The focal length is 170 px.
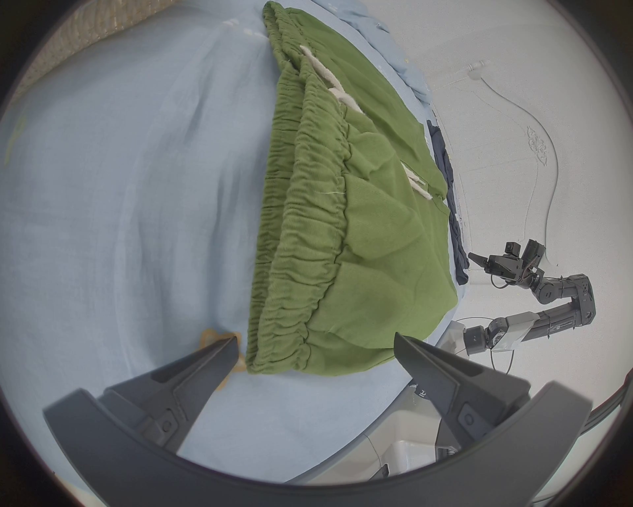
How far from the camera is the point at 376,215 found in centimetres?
8.8

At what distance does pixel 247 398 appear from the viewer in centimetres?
7.3

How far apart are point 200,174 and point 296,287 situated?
0.235 ft

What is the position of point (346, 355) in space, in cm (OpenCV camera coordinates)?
(2.0, 6.8, 10.4)

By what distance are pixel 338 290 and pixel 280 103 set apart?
108mm

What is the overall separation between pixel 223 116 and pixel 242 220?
2.57 inches

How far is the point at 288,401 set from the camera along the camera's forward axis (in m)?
0.089

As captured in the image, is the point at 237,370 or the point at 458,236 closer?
the point at 237,370

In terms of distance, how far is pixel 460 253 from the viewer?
524 millimetres

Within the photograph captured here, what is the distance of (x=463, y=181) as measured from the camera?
715 millimetres

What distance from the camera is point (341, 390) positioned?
11.8cm

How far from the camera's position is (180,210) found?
6.4 cm

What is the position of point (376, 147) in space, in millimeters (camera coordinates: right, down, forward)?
(39, -70, 98)

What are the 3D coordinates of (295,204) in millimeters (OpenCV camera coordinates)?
(-9, -20, 69)

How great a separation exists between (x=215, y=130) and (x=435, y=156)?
0.660m

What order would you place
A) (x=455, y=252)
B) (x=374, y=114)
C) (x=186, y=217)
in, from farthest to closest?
1. (x=455, y=252)
2. (x=374, y=114)
3. (x=186, y=217)

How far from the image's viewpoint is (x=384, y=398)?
0.162 meters

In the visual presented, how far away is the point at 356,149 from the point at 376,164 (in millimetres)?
19

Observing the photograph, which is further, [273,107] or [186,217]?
[273,107]

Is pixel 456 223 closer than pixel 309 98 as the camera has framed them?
No

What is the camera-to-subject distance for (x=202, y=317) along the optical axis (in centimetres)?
6.7

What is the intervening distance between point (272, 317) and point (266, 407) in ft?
0.223

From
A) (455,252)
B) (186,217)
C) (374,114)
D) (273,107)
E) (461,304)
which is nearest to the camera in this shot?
(186,217)
